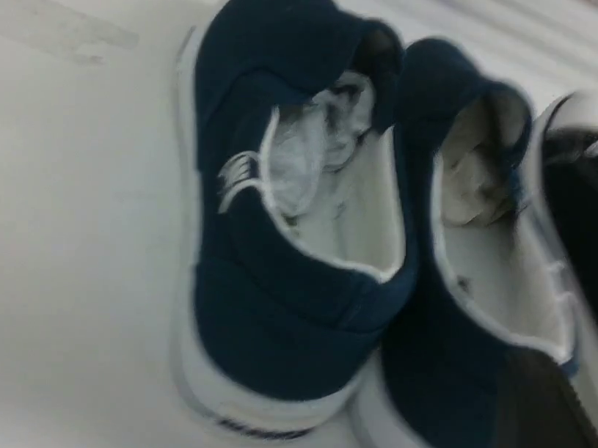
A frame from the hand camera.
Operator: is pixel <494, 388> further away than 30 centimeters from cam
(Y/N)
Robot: N
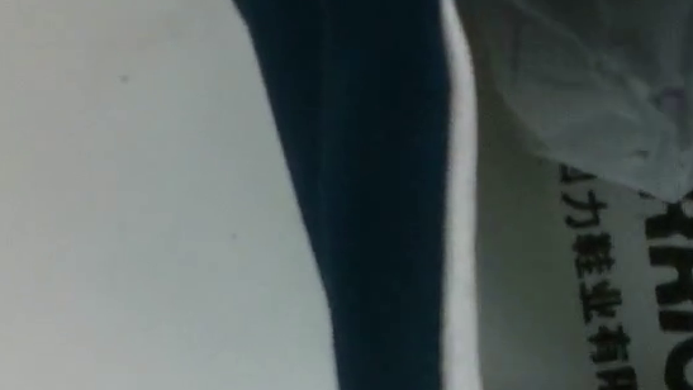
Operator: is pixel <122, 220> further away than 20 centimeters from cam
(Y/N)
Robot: N
